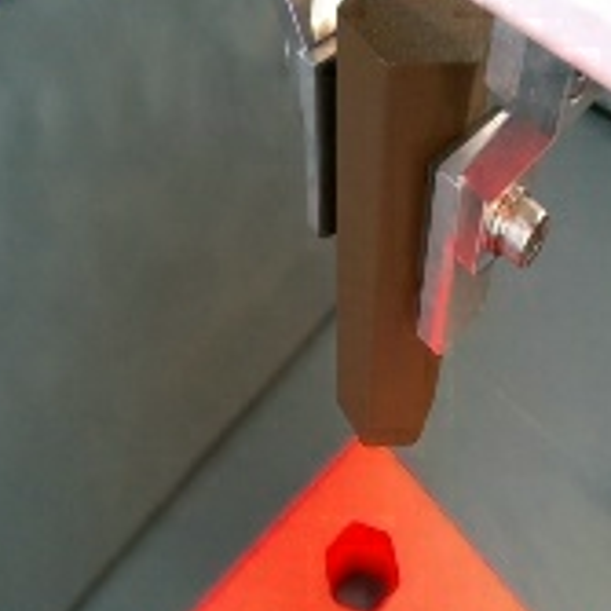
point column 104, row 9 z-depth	333 mm
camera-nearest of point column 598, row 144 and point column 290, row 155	point column 290, row 155
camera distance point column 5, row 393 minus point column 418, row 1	170 mm
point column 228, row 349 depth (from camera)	361 mm
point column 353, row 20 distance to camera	122 mm
